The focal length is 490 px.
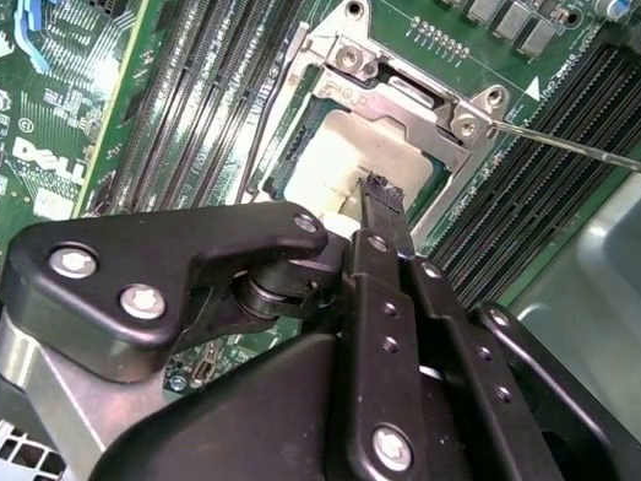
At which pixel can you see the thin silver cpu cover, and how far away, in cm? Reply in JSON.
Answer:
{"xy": [417, 97], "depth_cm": 16.0}

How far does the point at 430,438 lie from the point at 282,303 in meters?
0.047

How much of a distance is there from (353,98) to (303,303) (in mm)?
77

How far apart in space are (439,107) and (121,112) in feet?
0.334

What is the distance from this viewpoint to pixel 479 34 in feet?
0.506

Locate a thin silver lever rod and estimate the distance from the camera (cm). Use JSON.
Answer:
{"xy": [587, 152], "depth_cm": 12.2}

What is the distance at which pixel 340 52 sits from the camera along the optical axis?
15.2 cm

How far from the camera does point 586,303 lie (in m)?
0.176

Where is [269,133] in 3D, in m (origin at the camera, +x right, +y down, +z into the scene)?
(-0.018, -0.037, 0.170)

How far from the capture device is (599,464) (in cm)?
8.9

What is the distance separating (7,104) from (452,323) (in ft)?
0.534

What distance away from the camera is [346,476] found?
2.36 inches

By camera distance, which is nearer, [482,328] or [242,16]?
[482,328]

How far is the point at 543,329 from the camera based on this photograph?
190 mm

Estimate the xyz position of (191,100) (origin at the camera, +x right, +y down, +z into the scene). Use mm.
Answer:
(-43, -47, 163)

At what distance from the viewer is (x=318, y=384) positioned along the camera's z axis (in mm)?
77

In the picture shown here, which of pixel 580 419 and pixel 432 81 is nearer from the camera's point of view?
pixel 580 419

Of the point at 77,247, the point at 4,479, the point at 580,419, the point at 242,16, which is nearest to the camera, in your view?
the point at 77,247

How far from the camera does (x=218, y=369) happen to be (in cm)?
23.1
